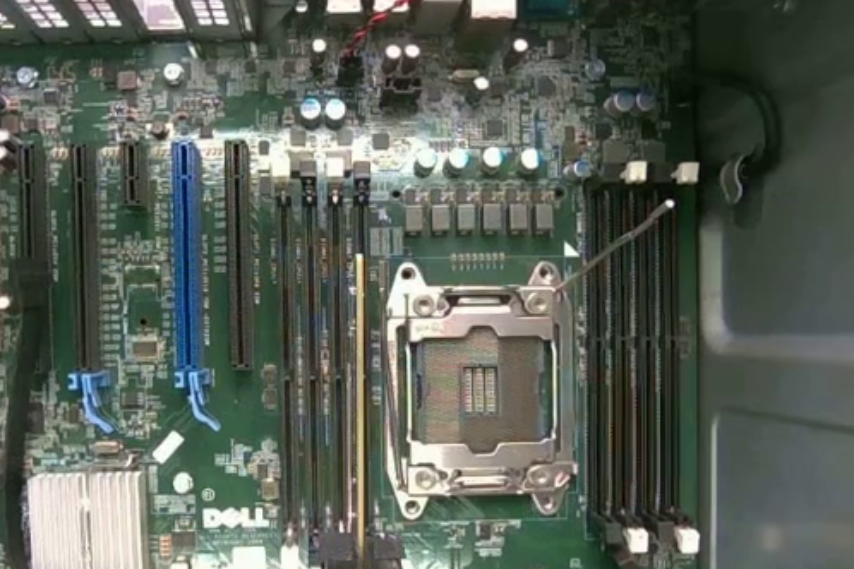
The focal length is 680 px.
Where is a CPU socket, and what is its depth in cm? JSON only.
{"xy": [475, 357], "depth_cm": 27.2}
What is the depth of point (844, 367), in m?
0.204
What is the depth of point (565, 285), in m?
0.268
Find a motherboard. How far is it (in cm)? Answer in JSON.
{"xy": [319, 328], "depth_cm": 27.1}
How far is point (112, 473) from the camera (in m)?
0.269
